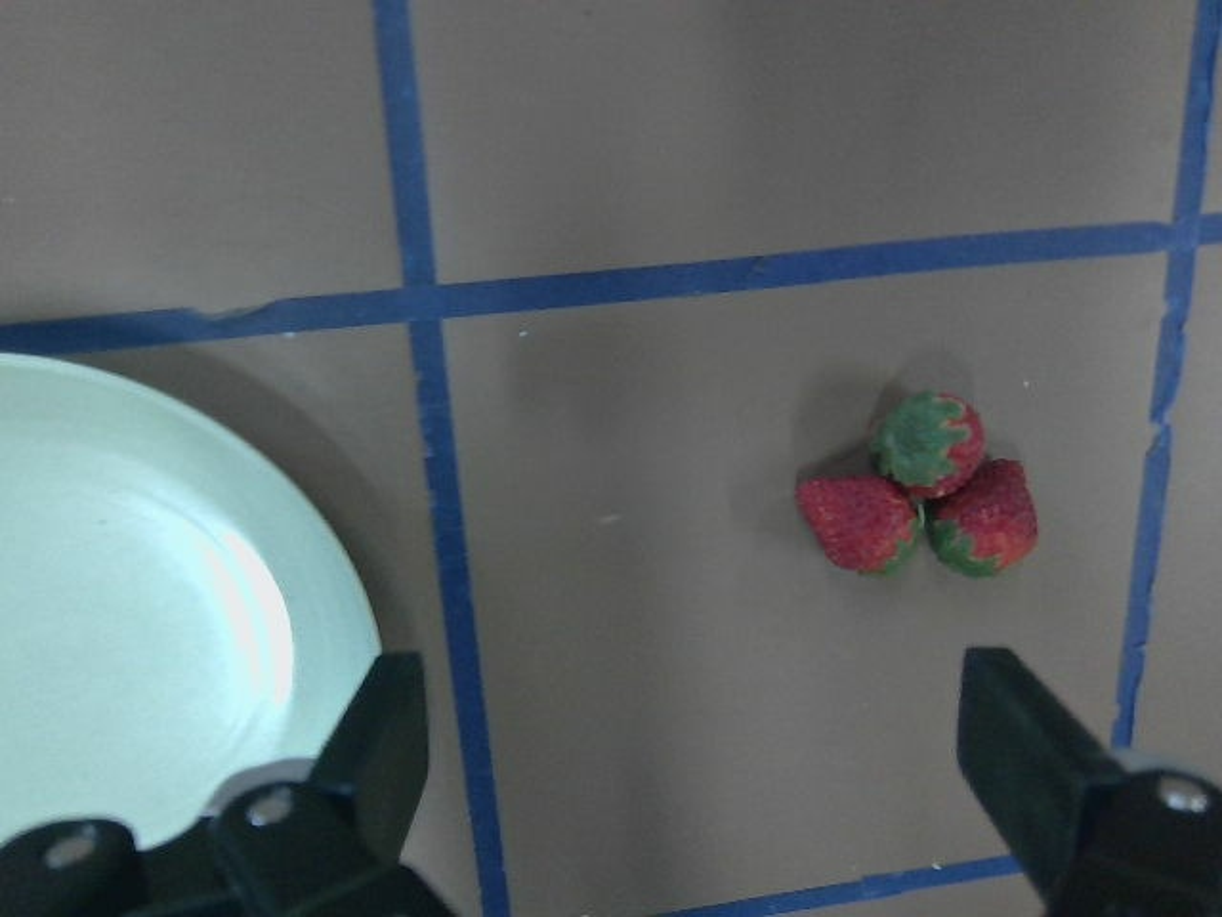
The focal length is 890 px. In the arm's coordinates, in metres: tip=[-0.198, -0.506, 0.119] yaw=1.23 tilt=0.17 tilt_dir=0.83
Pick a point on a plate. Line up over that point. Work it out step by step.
Plate: at (188, 635)
Where the gripper would land: (608, 473)
Gap right in the picture ≈ -0.129 m
Gap up in the picture ≈ -0.043 m
Picture right, in the arm's axes = (cos(yaw), sin(yaw)) = (cos(1.23), sin(1.23)) = (0.334, 0.942)
Picture up, in the arm's axes = (-sin(yaw), cos(yaw)) = (-0.942, 0.334)
Move = gap right * picture right + gap up * picture up = -0.129 * (0.334, 0.942) + (-0.043) * (-0.942, 0.334) = (-0.003, -0.136) m
New position = tip + move = (-0.198, -0.506) + (-0.003, -0.136) = (-0.201, -0.642) m
Distance to move = sqrt((-0.003)^2 + (-0.136)^2) = 0.136 m
Lined up to begin with (within 0.02 m)? 0.136 >= 0.02, so no
